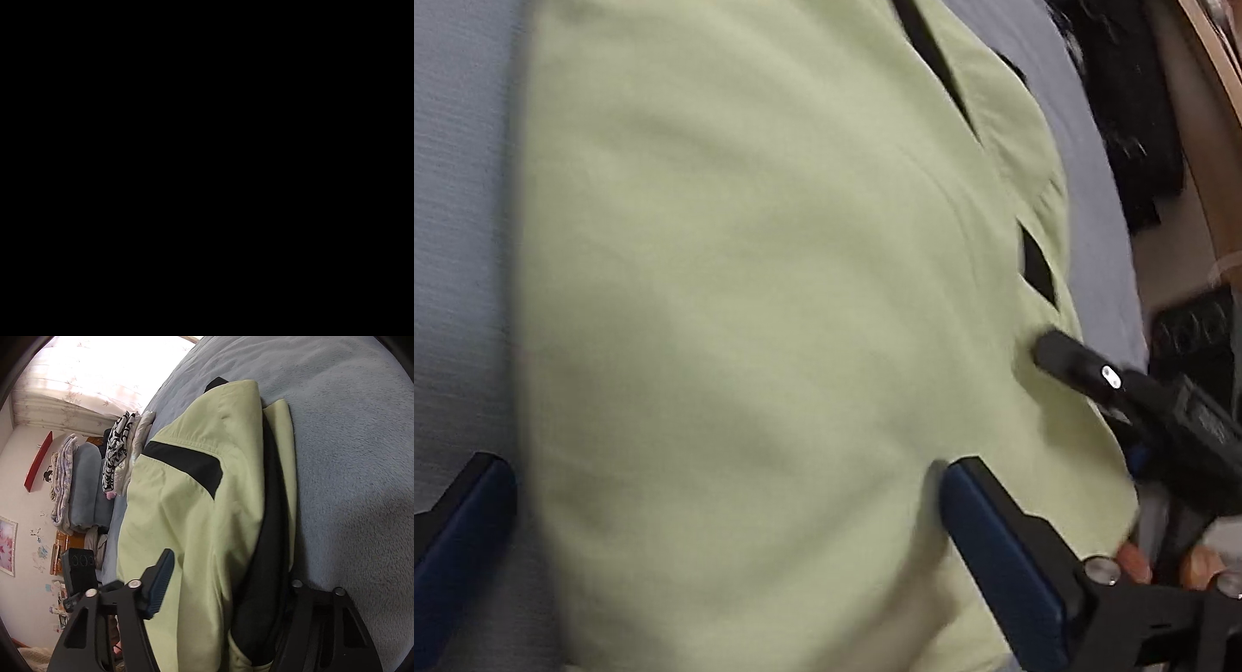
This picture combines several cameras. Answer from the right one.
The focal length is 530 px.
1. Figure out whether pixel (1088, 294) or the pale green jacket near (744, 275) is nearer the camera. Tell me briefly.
Should be the pale green jacket near (744, 275).
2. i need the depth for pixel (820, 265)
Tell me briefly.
About 10.7 cm.
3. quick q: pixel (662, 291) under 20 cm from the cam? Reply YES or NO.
YES
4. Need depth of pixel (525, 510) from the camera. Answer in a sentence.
It's roughly 10.3 cm from the lens.
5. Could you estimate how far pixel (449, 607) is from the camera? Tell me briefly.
6.6 cm or so.
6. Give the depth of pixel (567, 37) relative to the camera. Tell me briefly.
Somewhere near 9.3 cm.
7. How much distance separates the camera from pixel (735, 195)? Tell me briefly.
Maybe 9.8 cm.
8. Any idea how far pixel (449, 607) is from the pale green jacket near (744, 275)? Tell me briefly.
Best guess: 8.2 cm.
